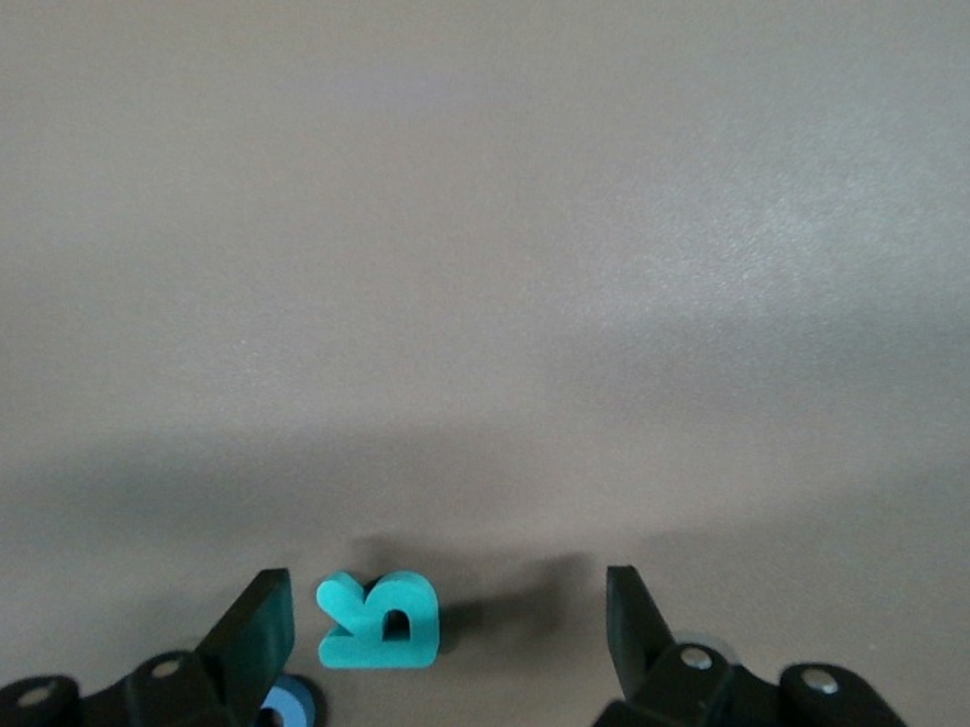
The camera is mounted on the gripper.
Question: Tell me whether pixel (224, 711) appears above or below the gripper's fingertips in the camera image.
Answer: below

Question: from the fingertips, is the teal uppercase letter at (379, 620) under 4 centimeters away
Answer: yes

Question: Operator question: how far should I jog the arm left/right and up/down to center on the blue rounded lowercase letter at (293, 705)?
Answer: left: 4.5 centimeters, down: 3.8 centimeters

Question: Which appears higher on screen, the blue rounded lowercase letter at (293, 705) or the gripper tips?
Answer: the gripper tips

